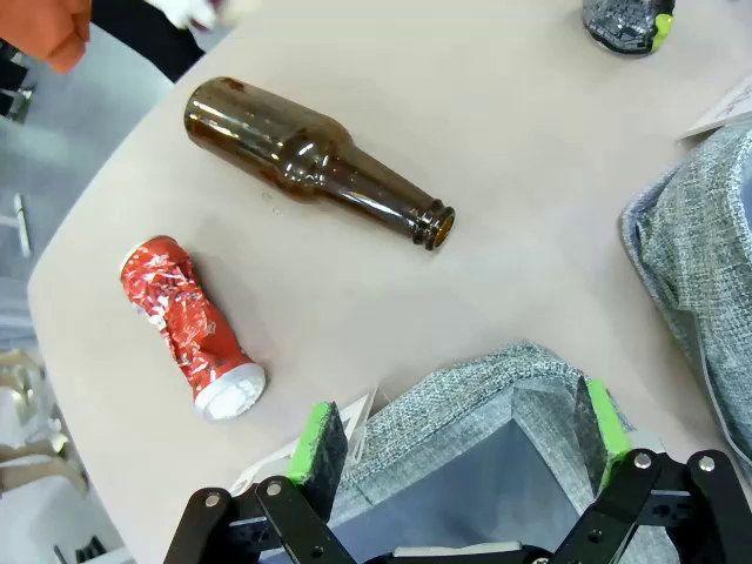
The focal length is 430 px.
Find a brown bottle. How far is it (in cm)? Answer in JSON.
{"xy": [311, 159], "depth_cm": 22.1}
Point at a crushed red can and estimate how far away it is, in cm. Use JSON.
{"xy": [188, 327], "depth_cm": 24.5}
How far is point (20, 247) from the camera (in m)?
1.524
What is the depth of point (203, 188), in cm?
29.3
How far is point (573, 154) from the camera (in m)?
0.225
